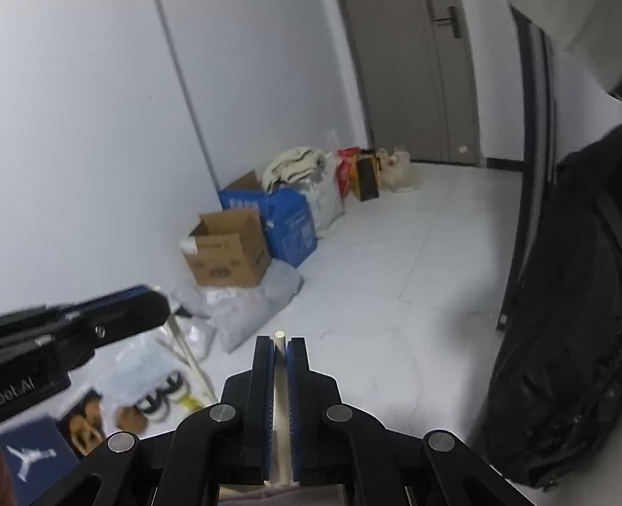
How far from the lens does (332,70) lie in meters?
1.994

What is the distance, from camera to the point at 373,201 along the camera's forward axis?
1.819m

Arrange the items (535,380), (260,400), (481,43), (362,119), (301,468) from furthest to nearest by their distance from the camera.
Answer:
(362,119)
(481,43)
(535,380)
(260,400)
(301,468)

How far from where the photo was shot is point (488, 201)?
160.4 centimetres

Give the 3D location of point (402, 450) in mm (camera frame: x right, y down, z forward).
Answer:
(24, 49, 70)

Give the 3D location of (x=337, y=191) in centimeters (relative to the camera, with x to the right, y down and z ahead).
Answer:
(13.5, -30.1, 160.8)

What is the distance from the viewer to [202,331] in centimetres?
110.7

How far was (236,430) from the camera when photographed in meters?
0.075

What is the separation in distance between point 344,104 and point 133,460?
94.96 inches

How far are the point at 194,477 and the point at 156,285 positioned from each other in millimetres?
1196

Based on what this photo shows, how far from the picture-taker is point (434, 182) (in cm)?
192.0

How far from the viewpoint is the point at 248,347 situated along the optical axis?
3.533 ft

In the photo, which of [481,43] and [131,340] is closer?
[131,340]

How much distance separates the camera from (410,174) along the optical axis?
6.159ft

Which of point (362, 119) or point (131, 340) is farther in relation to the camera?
point (362, 119)

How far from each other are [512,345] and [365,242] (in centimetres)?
113.6

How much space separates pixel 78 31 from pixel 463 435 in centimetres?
161.4
